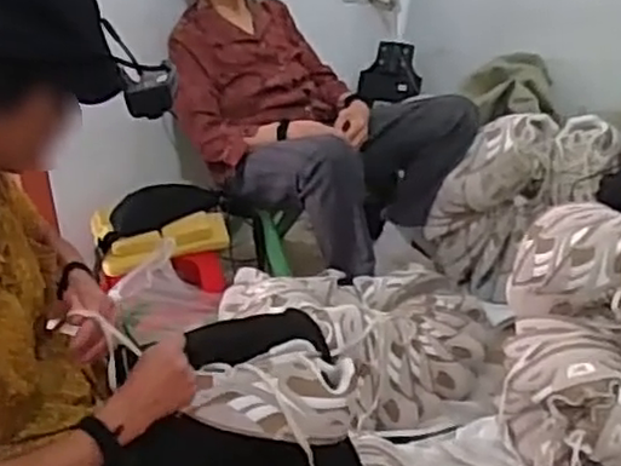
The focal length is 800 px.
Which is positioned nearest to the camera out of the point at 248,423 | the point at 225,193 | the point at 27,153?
the point at 27,153

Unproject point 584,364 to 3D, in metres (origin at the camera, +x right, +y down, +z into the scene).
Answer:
(0.381, 0.189, 1.178)

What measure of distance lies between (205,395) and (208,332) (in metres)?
0.114

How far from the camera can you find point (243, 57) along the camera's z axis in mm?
1887

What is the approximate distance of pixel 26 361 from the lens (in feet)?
2.707

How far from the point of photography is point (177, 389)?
33.37 inches

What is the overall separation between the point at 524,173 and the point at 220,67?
71.3cm

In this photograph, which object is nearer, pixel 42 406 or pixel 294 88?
pixel 42 406

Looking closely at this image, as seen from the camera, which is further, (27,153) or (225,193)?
(225,193)

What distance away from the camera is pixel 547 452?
127.2 centimetres

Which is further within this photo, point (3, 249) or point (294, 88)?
point (294, 88)

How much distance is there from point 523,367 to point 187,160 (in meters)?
1.157

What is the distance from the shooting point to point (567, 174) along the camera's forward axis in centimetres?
174.9

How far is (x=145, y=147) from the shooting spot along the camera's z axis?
1.993m

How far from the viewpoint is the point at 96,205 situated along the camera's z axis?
6.220ft

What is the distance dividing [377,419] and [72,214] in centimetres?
88.1

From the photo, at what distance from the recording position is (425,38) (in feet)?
8.000

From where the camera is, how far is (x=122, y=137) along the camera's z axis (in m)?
1.937

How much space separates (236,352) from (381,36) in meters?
1.641

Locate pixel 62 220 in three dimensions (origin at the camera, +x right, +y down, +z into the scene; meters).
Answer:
(-0.582, -0.028, 1.819)

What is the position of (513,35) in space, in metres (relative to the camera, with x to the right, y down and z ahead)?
(0.547, -0.537, 2.328)

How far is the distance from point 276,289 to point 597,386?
0.628 meters

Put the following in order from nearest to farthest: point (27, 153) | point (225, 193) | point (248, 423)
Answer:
point (27, 153), point (248, 423), point (225, 193)
